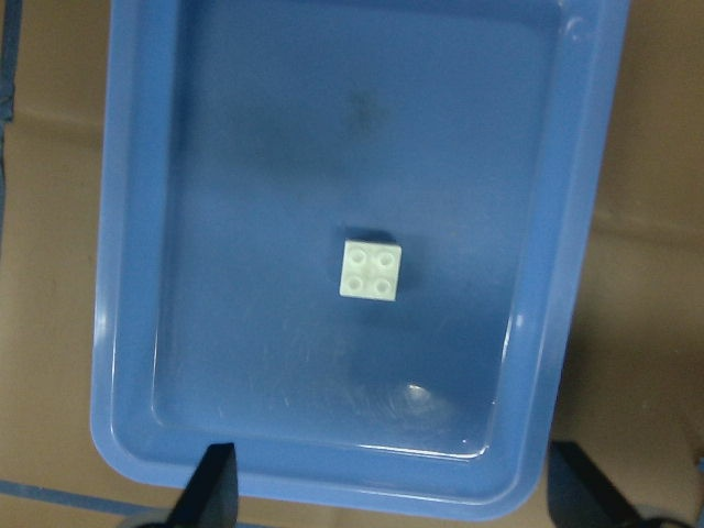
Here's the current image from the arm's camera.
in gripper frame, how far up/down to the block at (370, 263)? 4.4cm up
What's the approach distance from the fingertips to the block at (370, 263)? 13.8cm
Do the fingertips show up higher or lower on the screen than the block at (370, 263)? lower
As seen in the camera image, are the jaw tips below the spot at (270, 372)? yes
